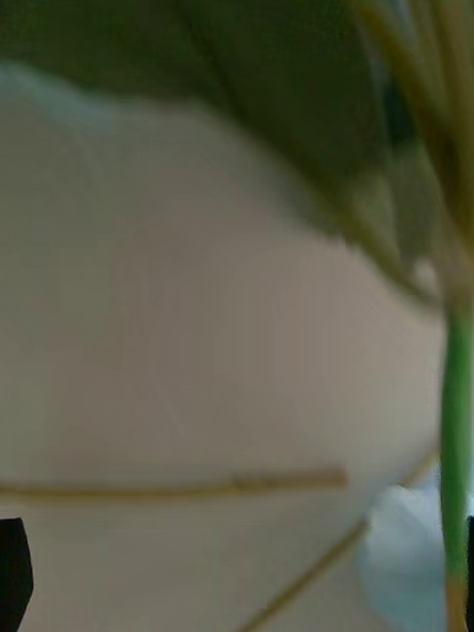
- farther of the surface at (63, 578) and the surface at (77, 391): the surface at (63, 578)
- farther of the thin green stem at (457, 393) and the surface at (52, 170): the thin green stem at (457, 393)
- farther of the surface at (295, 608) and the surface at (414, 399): the surface at (295, 608)
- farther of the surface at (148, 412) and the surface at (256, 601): the surface at (256, 601)
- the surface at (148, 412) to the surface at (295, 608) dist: 9.2 cm
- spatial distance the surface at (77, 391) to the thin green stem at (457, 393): 10.1 cm
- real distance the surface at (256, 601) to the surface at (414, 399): 8.2 cm
